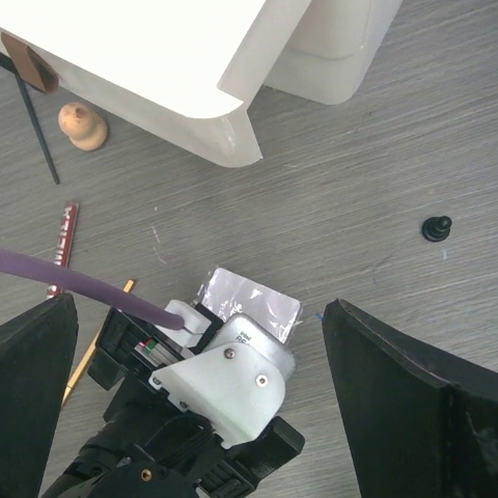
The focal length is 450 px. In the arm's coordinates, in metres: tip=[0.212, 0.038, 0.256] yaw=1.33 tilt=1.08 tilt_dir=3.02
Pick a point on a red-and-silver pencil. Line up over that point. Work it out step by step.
Red-and-silver pencil: at (71, 215)
Spot straight below the gripper: (234, 320)
Offset right in the image ≈ -0.186 m
Offset up in the image ≈ 0.111 m
Image right, in the arm's axes = (cos(yaw), sin(yaw)) = (cos(1.33), sin(1.33)) = (0.238, 0.971)
Image up, in the arm's axes = (-sin(yaw), cos(yaw)) = (-0.971, 0.238)
Move = offset right × image right + offset up × image up = -0.186 × (0.238, 0.971) + 0.111 × (-0.971, 0.238) = (-0.152, -0.154) m
Target = tip + move = (0.212, 0.038) + (-0.152, -0.154) = (0.060, -0.116) m
Length of the move = √((-0.152)² + (-0.154)²) = 0.216 m
Already lined up (within 0.02 m)? 0.216 ≥ 0.02, so no
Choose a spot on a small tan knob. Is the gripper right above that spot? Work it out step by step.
Small tan knob: at (82, 125)
Spot straight below the gripper: (234, 320)
Offset right in the image ≈ -0.159 m
Offset up in the image ≈ 0.185 m
Image right, in the arm's axes = (cos(yaw), sin(yaw)) = (cos(1.33), sin(1.33)) = (0.238, 0.971)
Image up, in the arm's axes = (-sin(yaw), cos(yaw)) = (-0.971, 0.238)
Move = offset right × image right + offset up × image up = -0.159 × (0.238, 0.971) + 0.185 × (-0.971, 0.238) = (-0.217, -0.110) m
Target = tip + move = (0.212, 0.038) + (-0.217, -0.110) = (-0.005, -0.072) m
Length of the move = √((-0.217)² + (-0.110)²) = 0.243 m
Lined up (within 0.02 m)? 0.243 ≥ 0.02, so no
